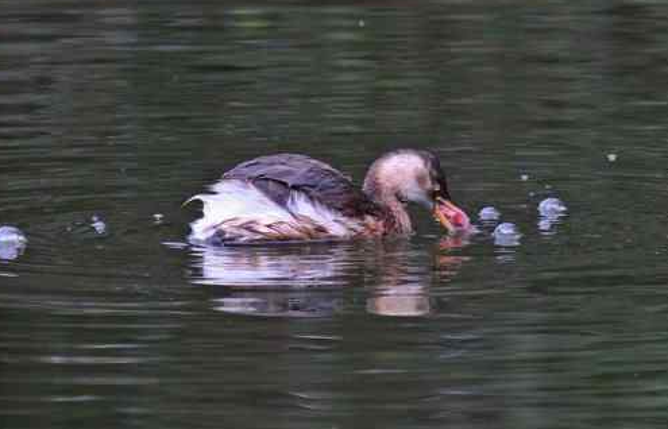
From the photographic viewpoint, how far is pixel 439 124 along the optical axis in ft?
80.4

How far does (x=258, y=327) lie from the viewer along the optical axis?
16297 mm

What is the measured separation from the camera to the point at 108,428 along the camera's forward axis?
1408cm

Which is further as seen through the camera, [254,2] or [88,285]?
[254,2]

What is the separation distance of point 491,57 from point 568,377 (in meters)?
13.3

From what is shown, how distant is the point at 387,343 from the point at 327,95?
1009cm

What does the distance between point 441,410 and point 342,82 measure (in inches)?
487

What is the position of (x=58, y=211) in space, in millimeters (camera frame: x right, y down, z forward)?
(-1291, -16, 20566)

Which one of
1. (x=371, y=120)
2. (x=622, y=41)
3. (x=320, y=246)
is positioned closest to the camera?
(x=320, y=246)

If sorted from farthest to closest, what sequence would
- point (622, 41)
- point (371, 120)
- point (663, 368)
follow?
point (622, 41), point (371, 120), point (663, 368)

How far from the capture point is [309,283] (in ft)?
58.4

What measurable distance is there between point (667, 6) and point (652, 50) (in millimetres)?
2986

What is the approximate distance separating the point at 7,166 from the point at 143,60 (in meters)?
5.82

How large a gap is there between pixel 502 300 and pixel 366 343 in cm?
127

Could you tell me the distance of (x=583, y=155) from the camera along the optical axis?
22.9m

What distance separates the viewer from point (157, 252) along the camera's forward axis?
62.0 ft

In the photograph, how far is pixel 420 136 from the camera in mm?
23968

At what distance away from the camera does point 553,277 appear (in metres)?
17.7

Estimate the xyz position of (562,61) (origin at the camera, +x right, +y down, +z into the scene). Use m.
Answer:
(1.45, -0.97, 27.78)

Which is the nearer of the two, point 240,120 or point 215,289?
point 215,289

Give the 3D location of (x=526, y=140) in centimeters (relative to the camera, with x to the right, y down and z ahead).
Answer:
(104, -40, 2361)

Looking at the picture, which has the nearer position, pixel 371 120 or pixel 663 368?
pixel 663 368

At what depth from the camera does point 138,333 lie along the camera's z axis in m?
16.1
